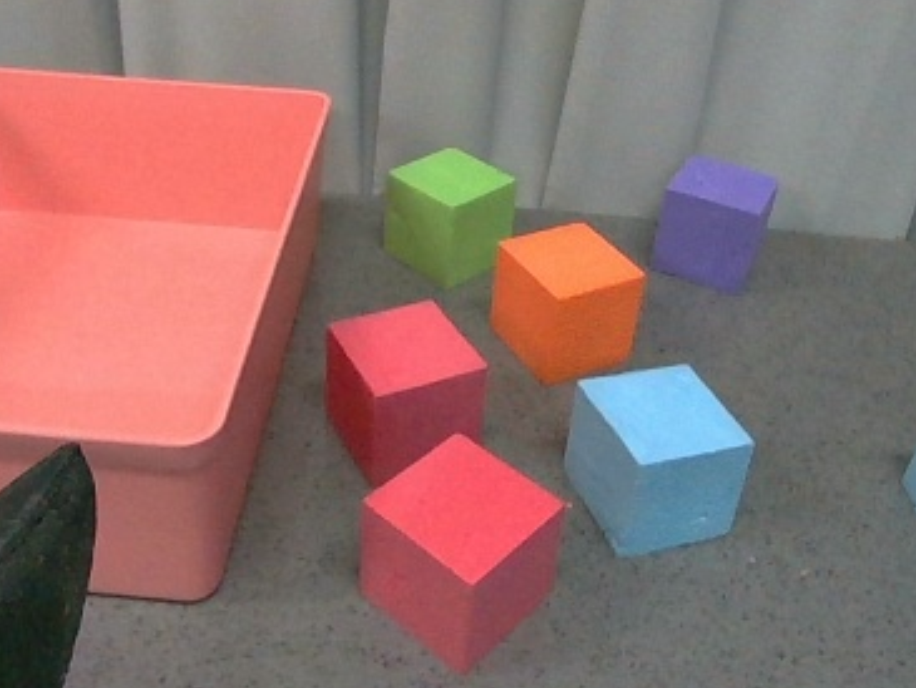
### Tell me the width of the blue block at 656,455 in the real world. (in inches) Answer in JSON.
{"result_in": 3.5}

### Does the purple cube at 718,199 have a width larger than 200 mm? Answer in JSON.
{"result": false}

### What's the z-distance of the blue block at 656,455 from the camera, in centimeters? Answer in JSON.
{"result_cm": 43.1}

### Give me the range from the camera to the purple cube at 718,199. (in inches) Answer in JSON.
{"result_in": 24.7}

